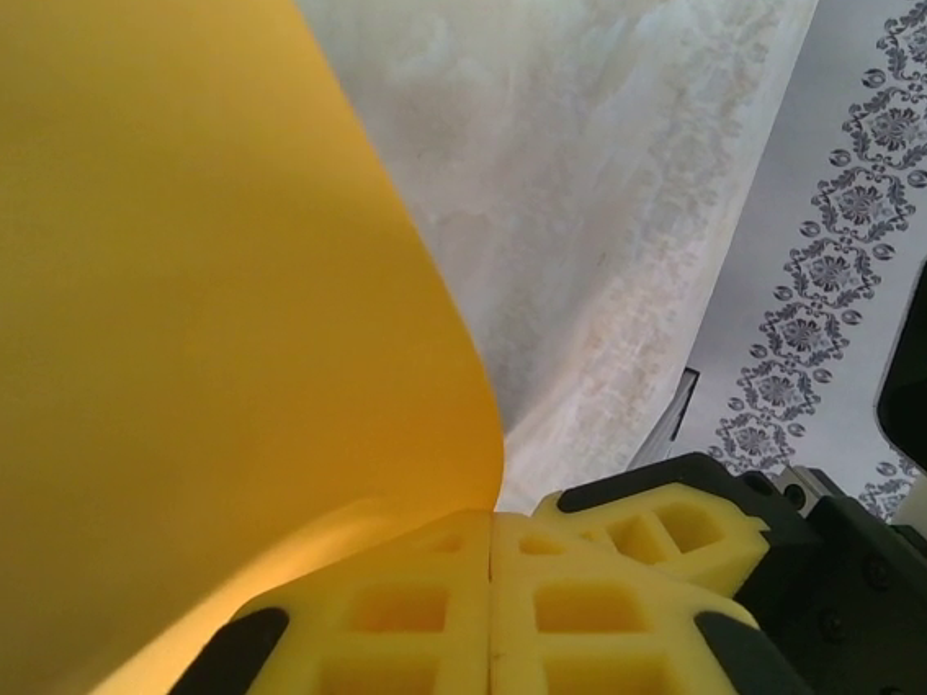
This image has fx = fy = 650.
claw alignment to the yellow block at pixel column 226, row 358 = left by 3.0 cm, then up by 3.5 cm
